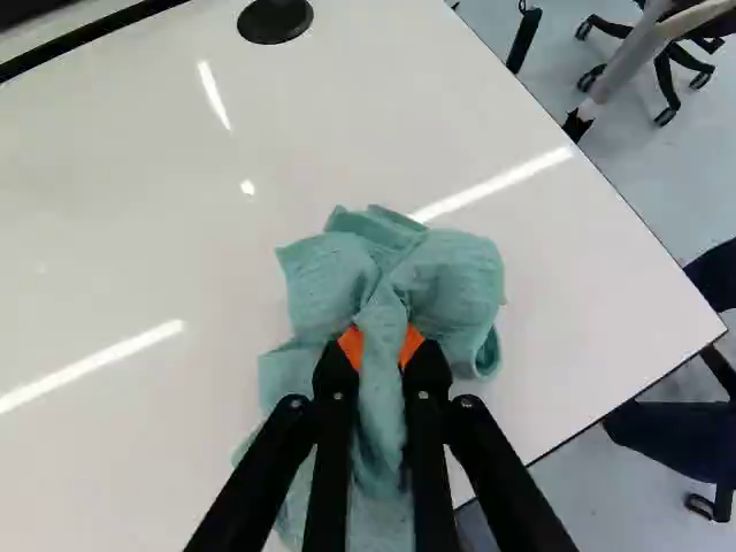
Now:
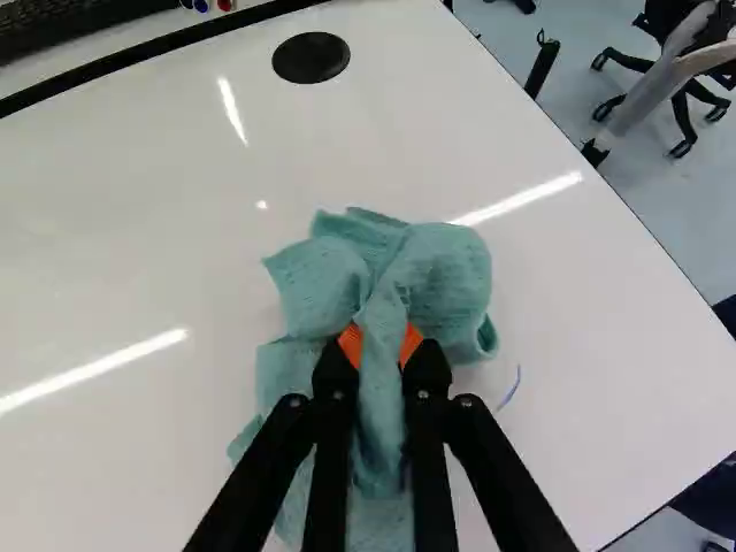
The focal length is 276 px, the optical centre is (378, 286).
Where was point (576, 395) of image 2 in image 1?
[525, 315]
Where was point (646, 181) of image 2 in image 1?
[630, 149]
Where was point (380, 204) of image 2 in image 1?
[345, 154]
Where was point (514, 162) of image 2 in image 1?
[473, 111]
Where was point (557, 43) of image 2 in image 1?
[539, 10]
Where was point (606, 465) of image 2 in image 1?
[552, 374]
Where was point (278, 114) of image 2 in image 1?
[246, 74]
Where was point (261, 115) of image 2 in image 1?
[229, 76]
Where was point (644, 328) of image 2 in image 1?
[590, 255]
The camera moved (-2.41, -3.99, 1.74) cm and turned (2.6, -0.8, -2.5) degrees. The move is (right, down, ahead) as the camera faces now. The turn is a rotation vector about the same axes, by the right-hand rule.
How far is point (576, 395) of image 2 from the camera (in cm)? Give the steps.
In image 1: (525, 315)
Lens distortion: small
Corrected for the turn = (525, 315) rotated by (-2.6, 0.8, 2.5) degrees = (529, 335)
Shift in y = 335 - 395 = -60 px
Pixels from centre = 335 - 286 = 49 px
Depth = (focal length * move down - pixels from centre * move ahead) / shift = (276 * (-3.99) - 49 * 1.74) / (-60) = (-1101.24 - 85.26) / (-60) = -1186.5 / (-60) = 19.8 cm
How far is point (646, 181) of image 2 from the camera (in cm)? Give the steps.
In image 1: (630, 149)
Lens distortion: small
Corrected for the turn = (630, 149) rotated by (-2.6, 0.8, 2.5) degrees = (637, 174)
Shift in x = 637 - 646 = -9 px, too small to triangulate
Estimated depth ~ 122.3 cm
